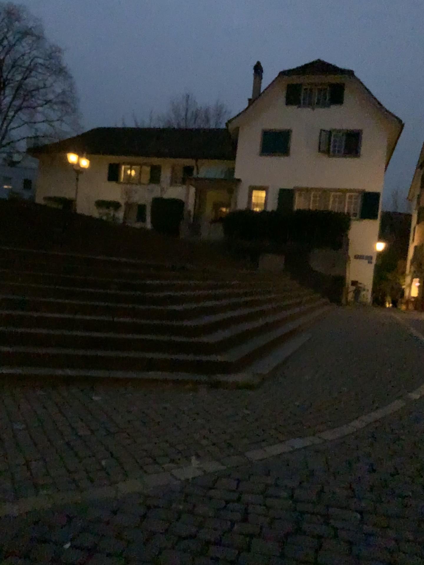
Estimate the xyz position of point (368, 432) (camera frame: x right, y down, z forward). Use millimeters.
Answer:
(1366, 1355, 4086)

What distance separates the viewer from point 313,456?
343 centimetres

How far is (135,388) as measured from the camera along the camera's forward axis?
4.62m

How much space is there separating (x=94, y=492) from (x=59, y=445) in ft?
2.19

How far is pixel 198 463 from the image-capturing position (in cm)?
318

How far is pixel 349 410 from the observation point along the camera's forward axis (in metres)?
4.61

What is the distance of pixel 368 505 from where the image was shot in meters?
2.77

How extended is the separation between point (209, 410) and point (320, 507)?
166 cm

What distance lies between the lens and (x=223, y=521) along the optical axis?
2.50 meters

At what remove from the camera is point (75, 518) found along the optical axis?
2.42 meters

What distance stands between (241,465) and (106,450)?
36.6 inches

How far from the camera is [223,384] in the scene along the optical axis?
197 inches

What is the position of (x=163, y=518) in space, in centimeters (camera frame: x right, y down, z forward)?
(-25, 128, 248)

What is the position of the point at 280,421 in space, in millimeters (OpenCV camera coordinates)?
(607, 1272, 4129)

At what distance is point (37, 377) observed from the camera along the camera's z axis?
4.58 m
